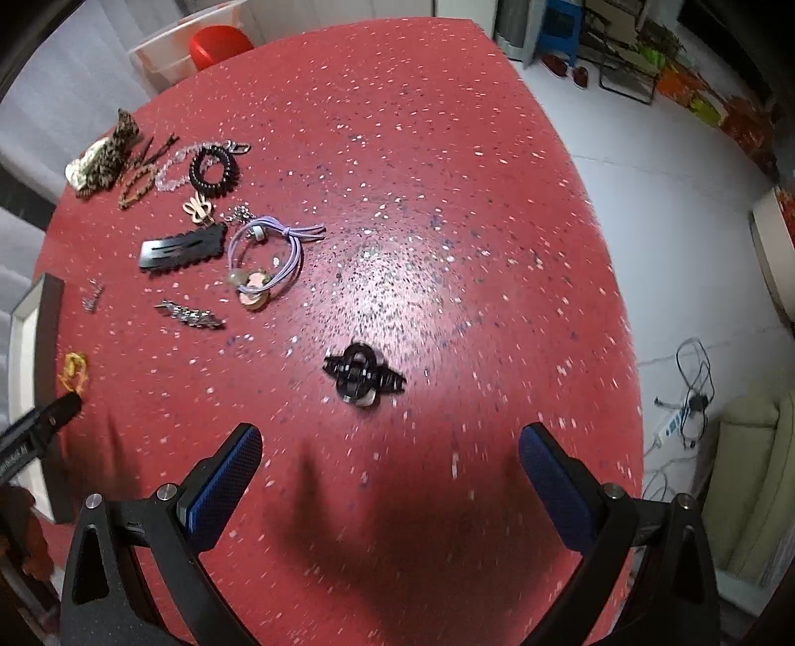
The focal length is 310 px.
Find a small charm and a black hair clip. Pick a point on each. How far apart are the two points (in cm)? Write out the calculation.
Small charm: at (192, 317), depth ≈ 16.6 cm
Black hair clip: at (362, 375), depth ≈ 13.4 cm
Offset in the image plane ≈ 11.8 cm
Depth offset = 16.6 - 13.4 = 3.2 cm
Straight-line distance = √(offset in the image plane² + depth offset²) = √(11.8² + 3.2²) = 12.2 cm
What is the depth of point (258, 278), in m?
0.17
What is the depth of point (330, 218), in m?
0.18
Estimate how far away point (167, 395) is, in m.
0.16
